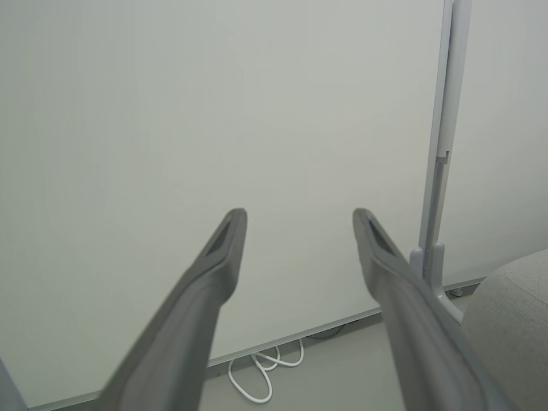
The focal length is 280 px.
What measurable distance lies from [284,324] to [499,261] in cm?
74.4

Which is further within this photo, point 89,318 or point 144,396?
point 89,318

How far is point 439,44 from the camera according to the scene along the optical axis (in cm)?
55.6

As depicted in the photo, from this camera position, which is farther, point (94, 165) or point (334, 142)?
point (334, 142)

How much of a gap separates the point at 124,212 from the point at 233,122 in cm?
24.9

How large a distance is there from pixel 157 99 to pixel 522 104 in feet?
2.915

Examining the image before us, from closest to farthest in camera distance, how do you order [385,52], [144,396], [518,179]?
[144,396] → [385,52] → [518,179]

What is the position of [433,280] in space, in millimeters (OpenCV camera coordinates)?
(465, 221, 765)

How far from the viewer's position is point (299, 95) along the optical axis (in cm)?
52.5

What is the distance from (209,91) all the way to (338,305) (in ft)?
1.903

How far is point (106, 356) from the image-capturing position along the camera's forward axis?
1.959 feet

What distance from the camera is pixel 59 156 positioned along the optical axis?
18.47 inches

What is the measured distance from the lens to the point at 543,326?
0.356 meters

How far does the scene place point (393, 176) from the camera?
0.633 metres

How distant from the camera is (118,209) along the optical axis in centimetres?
51.5

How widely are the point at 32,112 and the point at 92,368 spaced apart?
0.495m

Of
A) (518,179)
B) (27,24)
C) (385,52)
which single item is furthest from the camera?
(518,179)

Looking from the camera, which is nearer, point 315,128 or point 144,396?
point 144,396

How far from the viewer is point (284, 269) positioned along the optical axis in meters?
0.639

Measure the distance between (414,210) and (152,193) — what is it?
0.600 m

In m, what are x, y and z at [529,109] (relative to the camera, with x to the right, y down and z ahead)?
(0.708, -0.268, 0.668)

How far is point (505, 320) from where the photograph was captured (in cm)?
41.0

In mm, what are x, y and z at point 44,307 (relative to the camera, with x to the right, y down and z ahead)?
(-412, 185, 538)
